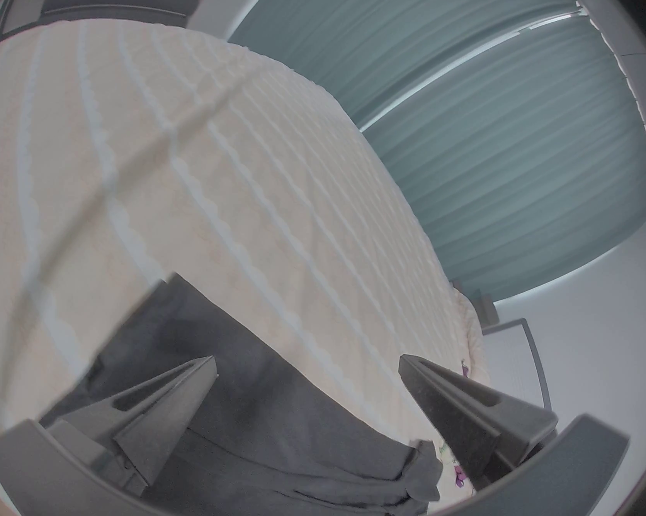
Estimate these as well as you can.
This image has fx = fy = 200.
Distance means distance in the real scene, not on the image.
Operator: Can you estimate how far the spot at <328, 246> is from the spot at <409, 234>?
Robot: 615 millimetres
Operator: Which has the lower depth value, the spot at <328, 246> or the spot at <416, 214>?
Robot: the spot at <328, 246>
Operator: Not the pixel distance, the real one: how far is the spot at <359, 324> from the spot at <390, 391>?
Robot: 132 millimetres
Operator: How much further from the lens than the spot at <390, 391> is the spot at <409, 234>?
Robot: 520 millimetres
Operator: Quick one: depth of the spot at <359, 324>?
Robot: 289 millimetres
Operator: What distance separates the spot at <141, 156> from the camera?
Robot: 125 millimetres
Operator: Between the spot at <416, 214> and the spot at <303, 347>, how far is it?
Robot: 1537 millimetres
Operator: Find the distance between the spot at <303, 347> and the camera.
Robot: 198 millimetres
